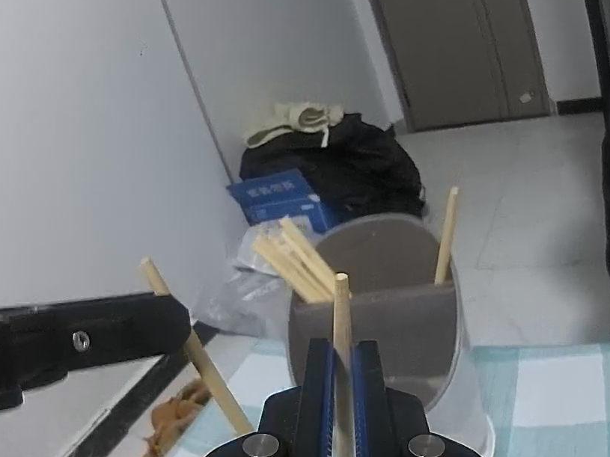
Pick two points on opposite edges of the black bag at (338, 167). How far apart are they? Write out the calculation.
Actual size ≈ 56.2 cm
Opposite edges: (239, 174), (413, 162)
Size in the image = sqrt((413 - 239)^2 + (174 - 162)^2) = 174 px
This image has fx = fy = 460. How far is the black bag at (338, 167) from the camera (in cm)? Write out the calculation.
Depth = focal length * actual size / size in the image = 460 * 56.2 / 174 = 148.6 cm
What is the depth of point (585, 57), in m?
2.03
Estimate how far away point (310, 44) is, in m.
1.97
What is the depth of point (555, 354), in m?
0.36
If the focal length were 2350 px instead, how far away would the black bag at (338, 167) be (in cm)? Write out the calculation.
Depth = focal length * actual size / size in the image = 2350 * 56.2 / 174 = 759.0 cm
